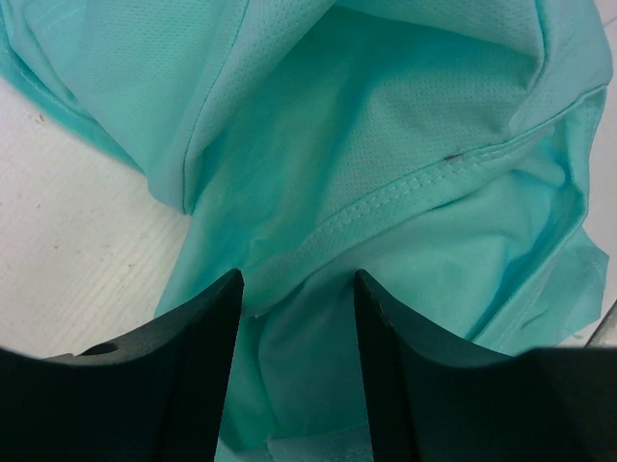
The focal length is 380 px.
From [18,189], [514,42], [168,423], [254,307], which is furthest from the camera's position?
[18,189]

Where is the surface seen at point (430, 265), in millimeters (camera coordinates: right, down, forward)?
(44, 12, 143)

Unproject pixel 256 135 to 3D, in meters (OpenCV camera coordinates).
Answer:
(-0.022, -0.037, 0.141)

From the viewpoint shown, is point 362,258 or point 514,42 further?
point 362,258

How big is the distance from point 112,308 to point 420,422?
0.17 m

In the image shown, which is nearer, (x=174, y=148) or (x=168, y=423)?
(x=168, y=423)

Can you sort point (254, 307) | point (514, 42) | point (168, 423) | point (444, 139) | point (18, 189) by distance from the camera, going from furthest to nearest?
point (18, 189) > point (254, 307) > point (444, 139) > point (514, 42) > point (168, 423)

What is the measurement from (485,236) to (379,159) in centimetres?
5.4

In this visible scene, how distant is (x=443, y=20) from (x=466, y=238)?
77 mm

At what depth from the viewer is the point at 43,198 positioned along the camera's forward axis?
175 millimetres

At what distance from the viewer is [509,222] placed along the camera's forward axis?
146 mm

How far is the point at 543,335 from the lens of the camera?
0.20 meters

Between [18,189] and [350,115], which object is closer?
[350,115]

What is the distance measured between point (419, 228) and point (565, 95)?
0.06 meters

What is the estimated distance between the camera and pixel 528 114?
0.381 feet

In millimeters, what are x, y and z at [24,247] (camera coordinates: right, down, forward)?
(-136, 6, 174)

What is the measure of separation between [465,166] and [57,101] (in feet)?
0.59

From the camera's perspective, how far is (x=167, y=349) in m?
0.07

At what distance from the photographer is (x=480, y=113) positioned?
0.379ft

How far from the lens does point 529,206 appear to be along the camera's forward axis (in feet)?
0.50

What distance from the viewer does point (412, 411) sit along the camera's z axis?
2.57 inches

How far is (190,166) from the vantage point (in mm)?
124

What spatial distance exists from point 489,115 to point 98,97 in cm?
14.3
